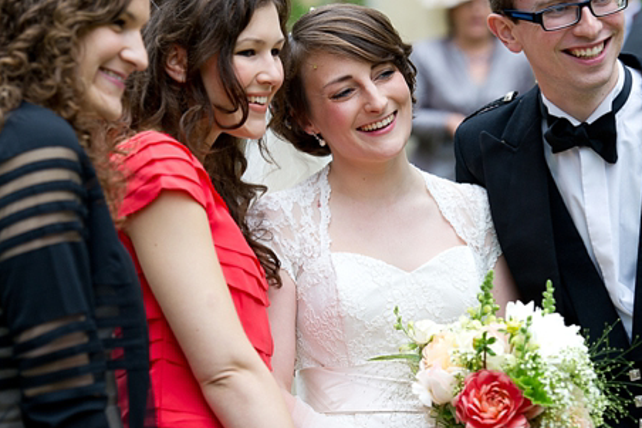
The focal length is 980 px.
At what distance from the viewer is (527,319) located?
8.54 ft

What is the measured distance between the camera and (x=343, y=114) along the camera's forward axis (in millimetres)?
3266

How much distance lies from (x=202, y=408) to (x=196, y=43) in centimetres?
101

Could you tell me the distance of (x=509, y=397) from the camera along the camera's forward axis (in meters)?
2.51

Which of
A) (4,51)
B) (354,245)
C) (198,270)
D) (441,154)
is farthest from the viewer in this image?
(441,154)

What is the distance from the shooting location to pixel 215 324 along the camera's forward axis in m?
2.30

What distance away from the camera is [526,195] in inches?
124

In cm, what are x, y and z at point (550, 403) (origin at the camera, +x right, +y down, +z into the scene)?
(58, 48, 248)

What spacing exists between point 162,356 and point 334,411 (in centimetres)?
95

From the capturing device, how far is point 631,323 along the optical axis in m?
2.98

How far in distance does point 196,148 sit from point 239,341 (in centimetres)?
71

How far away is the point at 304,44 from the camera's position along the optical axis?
3317mm

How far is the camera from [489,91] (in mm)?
6266

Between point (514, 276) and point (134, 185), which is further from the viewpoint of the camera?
point (514, 276)

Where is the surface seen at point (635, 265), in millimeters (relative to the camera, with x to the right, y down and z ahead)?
(966, 157, 3004)

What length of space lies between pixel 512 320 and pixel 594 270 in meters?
0.49

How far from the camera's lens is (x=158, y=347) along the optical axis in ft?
7.85

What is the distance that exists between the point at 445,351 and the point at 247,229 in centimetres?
86

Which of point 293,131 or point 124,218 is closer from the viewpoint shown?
point 124,218

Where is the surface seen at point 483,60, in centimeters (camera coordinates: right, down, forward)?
(108, -102, 651)

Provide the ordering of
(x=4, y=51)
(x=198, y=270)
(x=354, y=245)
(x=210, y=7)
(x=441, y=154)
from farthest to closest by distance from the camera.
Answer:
1. (x=441, y=154)
2. (x=354, y=245)
3. (x=210, y=7)
4. (x=198, y=270)
5. (x=4, y=51)

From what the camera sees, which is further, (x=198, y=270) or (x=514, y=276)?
(x=514, y=276)

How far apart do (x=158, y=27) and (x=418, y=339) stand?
1.15m
